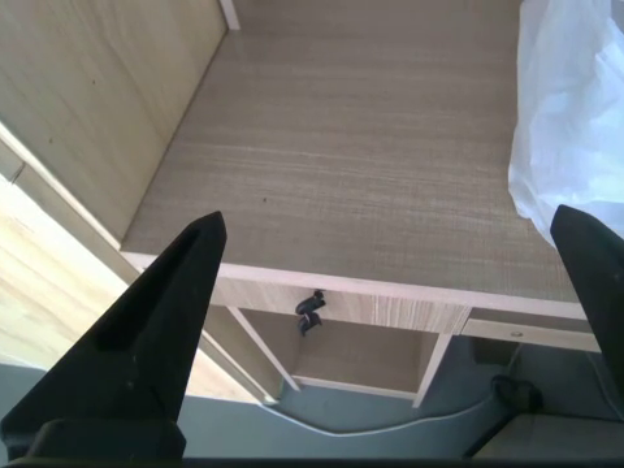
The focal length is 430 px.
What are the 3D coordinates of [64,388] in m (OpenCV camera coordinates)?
(-0.042, 0.026, 0.076)

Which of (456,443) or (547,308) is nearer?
(547,308)

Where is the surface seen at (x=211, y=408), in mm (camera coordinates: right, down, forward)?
(-234, 412, 1012)

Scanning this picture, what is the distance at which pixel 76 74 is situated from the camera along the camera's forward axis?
33.3 centimetres

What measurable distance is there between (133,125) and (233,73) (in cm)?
15.9

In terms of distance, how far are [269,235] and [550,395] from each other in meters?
0.87

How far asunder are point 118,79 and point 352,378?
723 millimetres

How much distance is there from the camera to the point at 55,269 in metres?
0.42

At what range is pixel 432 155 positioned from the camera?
0.42 m

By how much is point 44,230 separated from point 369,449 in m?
0.82

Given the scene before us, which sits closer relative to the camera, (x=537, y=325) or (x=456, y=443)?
(x=537, y=325)

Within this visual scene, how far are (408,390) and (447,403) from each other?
0.15 meters

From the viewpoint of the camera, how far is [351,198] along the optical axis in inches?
15.65

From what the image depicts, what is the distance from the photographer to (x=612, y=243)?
9.9 centimetres

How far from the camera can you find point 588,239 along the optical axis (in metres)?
0.10

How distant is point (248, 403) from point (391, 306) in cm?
70.1

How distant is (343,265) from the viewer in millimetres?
360

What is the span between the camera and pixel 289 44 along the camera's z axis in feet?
1.76

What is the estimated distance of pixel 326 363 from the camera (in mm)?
917

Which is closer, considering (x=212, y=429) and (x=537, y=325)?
(x=537, y=325)

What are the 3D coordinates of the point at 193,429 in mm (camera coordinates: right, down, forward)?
(-273, 454, 999)

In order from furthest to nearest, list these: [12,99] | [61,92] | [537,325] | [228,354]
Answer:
[228,354], [537,325], [61,92], [12,99]

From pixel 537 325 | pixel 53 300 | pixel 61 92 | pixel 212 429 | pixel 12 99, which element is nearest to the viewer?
pixel 12 99
